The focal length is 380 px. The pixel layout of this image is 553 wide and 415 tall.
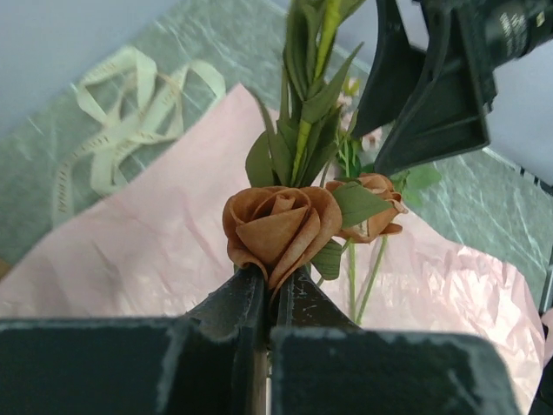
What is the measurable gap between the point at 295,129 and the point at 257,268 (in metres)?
0.053

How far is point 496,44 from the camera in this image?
243 millimetres

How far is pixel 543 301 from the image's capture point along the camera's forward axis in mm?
524

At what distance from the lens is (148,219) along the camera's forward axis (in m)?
0.430

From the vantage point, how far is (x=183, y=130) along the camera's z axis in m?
0.500

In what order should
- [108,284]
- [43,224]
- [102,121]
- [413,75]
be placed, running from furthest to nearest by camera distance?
[102,121], [43,224], [108,284], [413,75]

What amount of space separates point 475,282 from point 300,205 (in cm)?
45.8

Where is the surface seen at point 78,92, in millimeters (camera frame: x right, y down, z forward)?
(-251, -146, 489)

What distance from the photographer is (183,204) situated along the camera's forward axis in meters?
0.461

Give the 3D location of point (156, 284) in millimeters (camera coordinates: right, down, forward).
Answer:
(-123, 80, 391)

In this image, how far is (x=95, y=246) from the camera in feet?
1.239

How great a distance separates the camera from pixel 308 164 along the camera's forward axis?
137 millimetres

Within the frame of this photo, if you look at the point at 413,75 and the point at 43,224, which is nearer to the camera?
the point at 413,75

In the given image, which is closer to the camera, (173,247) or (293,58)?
(293,58)

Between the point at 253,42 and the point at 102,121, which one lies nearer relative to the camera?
the point at 102,121

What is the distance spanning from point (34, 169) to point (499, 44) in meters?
0.476

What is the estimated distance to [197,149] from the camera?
1.620 ft

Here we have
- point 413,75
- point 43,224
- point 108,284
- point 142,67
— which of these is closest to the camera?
point 413,75

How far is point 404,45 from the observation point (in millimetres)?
312

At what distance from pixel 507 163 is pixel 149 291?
0.617 m

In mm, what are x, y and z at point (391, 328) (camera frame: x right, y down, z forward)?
(143, 149, 455)

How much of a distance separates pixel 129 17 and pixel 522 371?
0.690 m

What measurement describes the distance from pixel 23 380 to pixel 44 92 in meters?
0.533
